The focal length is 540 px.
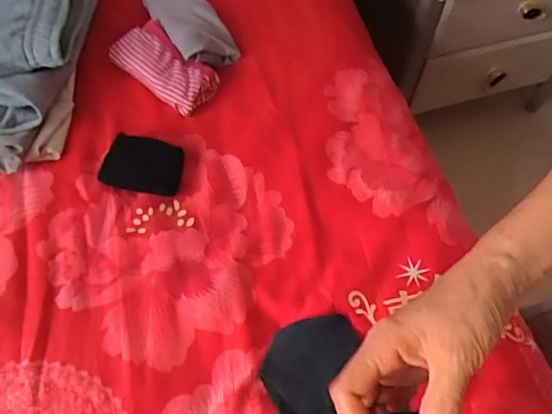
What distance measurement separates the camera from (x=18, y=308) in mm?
525

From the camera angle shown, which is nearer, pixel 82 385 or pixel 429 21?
pixel 82 385

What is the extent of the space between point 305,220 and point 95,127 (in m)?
0.28

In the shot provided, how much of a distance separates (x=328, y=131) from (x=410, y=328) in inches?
14.48

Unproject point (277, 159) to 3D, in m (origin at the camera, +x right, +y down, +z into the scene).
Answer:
(0.002, -0.055, 0.624)

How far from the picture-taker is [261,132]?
64.1 cm

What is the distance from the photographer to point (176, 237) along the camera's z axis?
0.57 m

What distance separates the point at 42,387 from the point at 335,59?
511 mm

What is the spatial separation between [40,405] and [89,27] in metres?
0.48

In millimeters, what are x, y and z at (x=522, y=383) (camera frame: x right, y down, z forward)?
(228, 163, 500)

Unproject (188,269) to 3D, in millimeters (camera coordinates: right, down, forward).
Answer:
(-90, 64, 553)

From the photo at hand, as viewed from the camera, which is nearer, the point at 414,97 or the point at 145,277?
the point at 145,277

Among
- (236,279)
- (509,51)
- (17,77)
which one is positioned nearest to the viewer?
(236,279)

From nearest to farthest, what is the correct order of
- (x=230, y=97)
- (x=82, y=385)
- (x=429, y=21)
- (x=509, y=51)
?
(x=82, y=385) → (x=230, y=97) → (x=429, y=21) → (x=509, y=51)

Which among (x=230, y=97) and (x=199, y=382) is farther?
(x=230, y=97)

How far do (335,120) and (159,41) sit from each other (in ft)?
0.78

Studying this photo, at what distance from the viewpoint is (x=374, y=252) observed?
56.3cm

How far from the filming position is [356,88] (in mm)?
678

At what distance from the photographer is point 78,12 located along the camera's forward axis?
2.241ft

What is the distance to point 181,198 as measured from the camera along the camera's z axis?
59.8 cm

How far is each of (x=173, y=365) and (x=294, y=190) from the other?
227mm

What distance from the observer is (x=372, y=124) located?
0.66 meters

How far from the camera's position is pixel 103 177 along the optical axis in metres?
0.59
